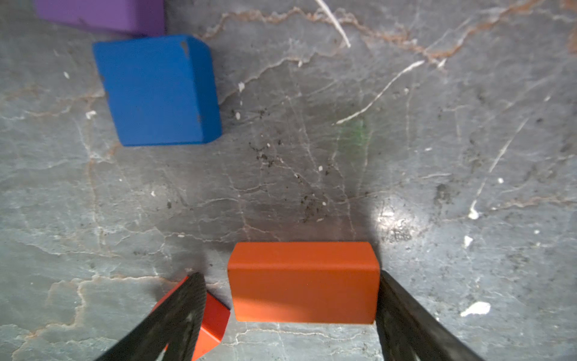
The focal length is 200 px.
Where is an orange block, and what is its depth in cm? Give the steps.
Location: (293, 281)
Endpoints: (229, 282), (379, 282)
Span in the image = 379 − 229 = 150 px
Real span ≈ 5.9 cm
Depth = focal length × real span ÷ span in the image = 200 × 5.9 ÷ 150 = 7.9 cm
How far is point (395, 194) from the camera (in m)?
0.082
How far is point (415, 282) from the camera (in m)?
0.095
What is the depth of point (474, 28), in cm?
6.3
